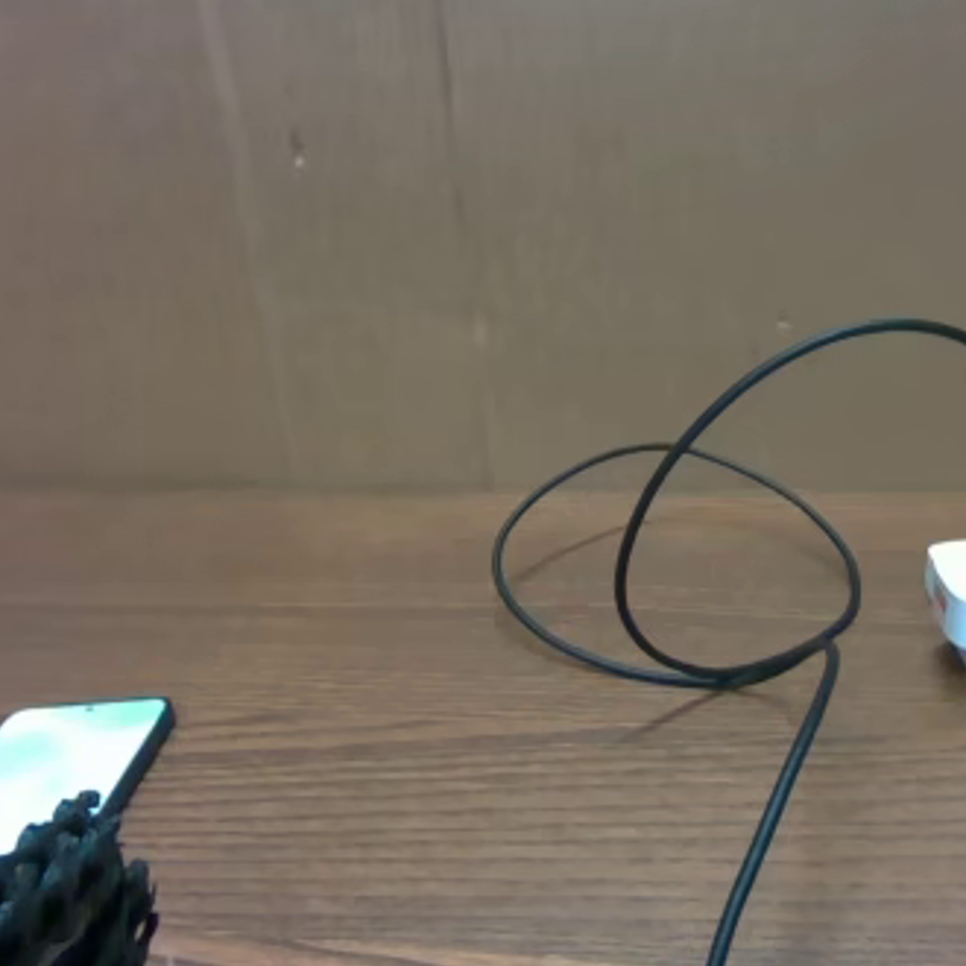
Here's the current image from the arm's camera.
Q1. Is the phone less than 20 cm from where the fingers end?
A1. No

